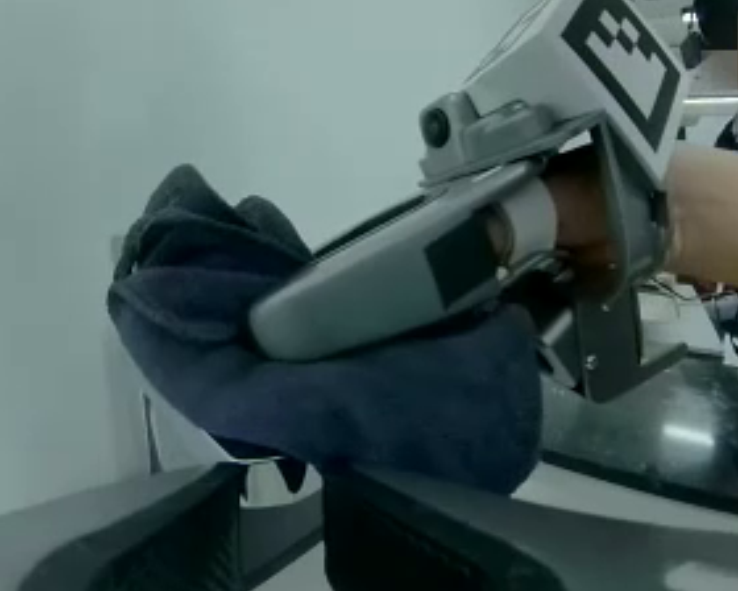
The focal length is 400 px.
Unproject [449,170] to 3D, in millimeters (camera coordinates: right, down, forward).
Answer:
(37, -56, 178)

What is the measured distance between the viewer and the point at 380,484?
8.4 cm

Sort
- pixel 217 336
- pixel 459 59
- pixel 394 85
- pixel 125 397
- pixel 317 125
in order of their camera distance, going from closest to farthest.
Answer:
pixel 217 336 → pixel 125 397 → pixel 317 125 → pixel 394 85 → pixel 459 59

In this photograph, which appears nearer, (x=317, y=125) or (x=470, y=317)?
(x=470, y=317)

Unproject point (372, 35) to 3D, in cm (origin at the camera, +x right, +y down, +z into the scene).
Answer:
(1.6, -29.8, 41.2)

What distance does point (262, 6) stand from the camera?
0.287 m

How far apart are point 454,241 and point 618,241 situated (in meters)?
0.063

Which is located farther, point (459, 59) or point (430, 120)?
point (459, 59)

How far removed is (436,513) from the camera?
0.072m

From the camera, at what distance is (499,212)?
128mm

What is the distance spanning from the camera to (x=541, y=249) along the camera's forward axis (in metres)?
0.138

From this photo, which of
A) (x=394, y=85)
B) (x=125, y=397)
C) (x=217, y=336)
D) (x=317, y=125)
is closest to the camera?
(x=217, y=336)

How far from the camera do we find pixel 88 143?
0.191 m

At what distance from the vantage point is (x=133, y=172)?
21.8cm

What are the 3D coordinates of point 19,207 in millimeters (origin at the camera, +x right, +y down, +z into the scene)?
(-189, -48, 162)

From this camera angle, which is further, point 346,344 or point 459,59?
point 459,59

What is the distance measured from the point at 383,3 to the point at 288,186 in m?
0.293

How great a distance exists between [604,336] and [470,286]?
7.7cm

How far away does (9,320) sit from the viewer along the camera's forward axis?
0.163 m

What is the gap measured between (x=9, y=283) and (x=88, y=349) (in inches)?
2.51

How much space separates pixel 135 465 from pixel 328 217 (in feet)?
0.893

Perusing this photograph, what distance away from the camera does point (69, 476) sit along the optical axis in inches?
7.75

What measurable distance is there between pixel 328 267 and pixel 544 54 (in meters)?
0.100
